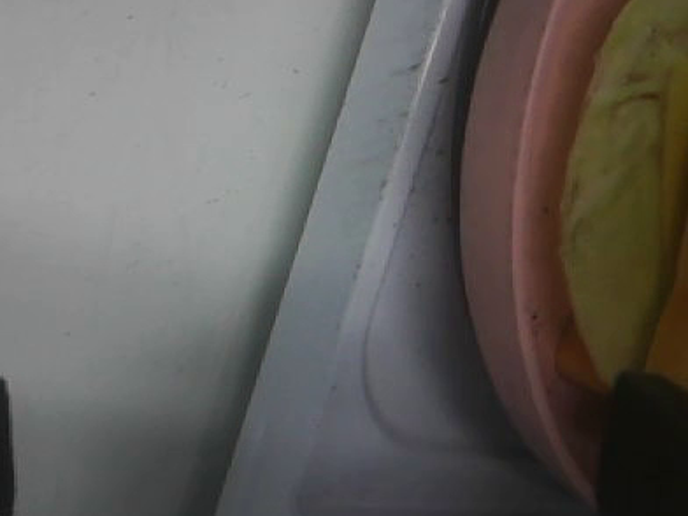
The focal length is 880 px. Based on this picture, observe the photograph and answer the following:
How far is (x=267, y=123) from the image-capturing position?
0.796ft

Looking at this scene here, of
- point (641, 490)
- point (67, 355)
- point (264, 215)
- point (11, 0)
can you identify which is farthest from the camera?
point (264, 215)

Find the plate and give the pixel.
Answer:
(504, 176)

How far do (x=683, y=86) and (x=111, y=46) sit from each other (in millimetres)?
144

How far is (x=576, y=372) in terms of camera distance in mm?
226

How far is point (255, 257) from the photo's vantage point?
250 mm

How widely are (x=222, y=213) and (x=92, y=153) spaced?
0.041 metres

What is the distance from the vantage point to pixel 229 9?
22.9 centimetres

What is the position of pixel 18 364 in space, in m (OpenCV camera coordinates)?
(-0.082, 0.027, 0.220)

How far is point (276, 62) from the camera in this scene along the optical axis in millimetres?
239

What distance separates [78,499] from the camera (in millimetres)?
238

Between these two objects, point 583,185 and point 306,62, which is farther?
point 306,62

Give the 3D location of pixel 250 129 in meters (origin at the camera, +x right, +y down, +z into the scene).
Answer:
(-0.026, -0.036, 0.240)

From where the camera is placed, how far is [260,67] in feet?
0.779

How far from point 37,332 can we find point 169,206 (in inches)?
1.83

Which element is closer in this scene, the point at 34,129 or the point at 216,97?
the point at 34,129

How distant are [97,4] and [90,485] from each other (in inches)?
5.00

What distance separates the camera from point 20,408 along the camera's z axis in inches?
8.79
